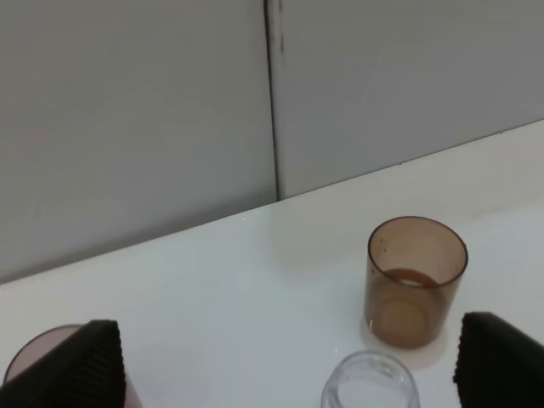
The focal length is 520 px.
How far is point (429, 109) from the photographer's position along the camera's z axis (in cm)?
56.1

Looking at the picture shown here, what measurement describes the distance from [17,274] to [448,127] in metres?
0.478

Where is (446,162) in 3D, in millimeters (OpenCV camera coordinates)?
(193, -42, 571)

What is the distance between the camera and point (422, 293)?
13.93 inches

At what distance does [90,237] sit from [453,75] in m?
0.405

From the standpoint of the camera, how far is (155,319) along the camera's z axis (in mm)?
427

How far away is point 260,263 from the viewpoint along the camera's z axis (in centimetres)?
46.7

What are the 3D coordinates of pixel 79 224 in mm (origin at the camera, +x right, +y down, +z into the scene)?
(-182, 23, 495)

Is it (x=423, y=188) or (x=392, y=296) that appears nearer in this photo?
(x=392, y=296)

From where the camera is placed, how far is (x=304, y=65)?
472 mm

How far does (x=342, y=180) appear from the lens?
1.882 feet

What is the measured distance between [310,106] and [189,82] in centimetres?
12.2

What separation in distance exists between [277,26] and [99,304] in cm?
28.1

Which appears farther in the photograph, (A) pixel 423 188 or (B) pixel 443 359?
(A) pixel 423 188

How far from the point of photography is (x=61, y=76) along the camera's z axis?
40.5 cm

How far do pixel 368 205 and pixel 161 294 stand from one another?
0.221 m

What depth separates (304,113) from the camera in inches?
19.90

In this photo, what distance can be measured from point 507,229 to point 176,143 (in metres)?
0.319

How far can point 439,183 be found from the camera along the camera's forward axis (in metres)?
0.545

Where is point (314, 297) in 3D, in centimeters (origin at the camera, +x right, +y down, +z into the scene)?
(3.6, 8.2, 43.6)
